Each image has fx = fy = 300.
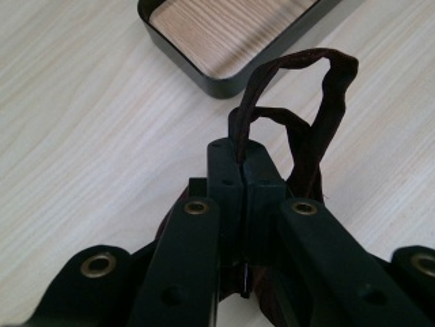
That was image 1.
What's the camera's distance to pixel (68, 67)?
9.5 inches
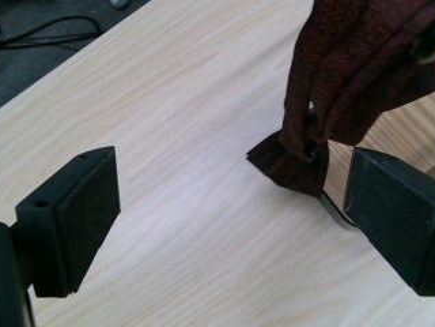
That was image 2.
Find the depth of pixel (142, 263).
10.0 inches
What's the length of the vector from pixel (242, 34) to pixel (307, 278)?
9.4 inches
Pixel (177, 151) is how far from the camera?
11.0 inches
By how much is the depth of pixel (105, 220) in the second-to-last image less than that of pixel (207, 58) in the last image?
3.8 inches
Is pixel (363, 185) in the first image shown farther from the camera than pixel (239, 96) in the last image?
Nope
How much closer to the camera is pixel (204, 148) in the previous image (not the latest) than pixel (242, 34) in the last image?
3.5 inches
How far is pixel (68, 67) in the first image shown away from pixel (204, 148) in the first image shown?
5.3 inches
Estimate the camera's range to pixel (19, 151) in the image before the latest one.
8.9 inches
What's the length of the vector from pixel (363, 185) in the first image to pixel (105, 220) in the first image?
7.1 inches
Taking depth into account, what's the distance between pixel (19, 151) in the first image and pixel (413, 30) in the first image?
12.4 inches
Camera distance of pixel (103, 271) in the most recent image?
10.2 inches
